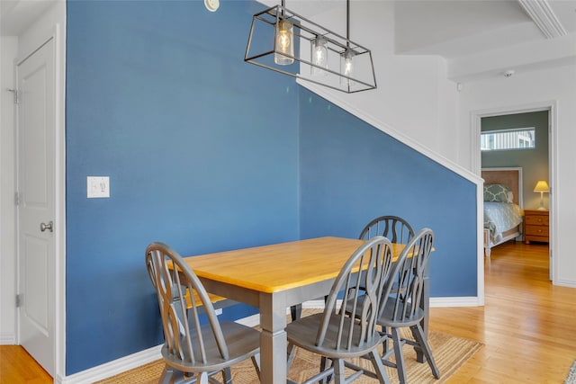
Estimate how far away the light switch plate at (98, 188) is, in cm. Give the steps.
Opposite edges: (86, 187), (110, 187)
True span ~ 13.3 cm
Span in pixels = 110 - 86 = 24 px
Focal length ~ 380 px
Distance from the camera = focal length * true span / span in pixels = 380 * 13.3 / 24 = 210.6 cm
